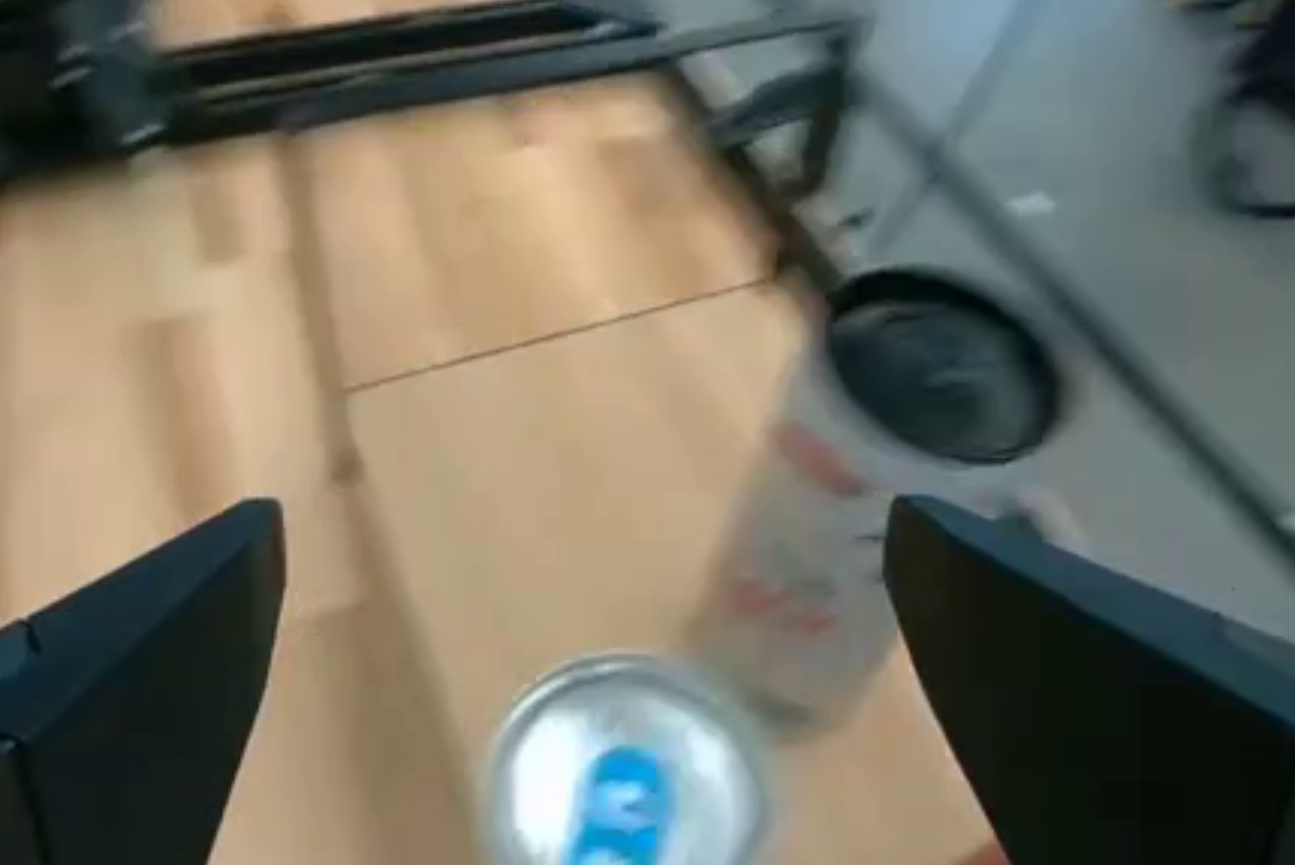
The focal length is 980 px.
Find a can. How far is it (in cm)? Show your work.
Location: (627, 785)
Edges: (489, 777), (769, 777)
Span in pixels = 769 - 489 = 280 px
True span ≈ 5.0 cm
Distance = focal length * true span / span in pixels = 980 * 5.0 / 280 = 17.5 cm
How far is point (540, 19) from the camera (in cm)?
63.1
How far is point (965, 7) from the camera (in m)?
2.363
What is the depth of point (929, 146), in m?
2.014
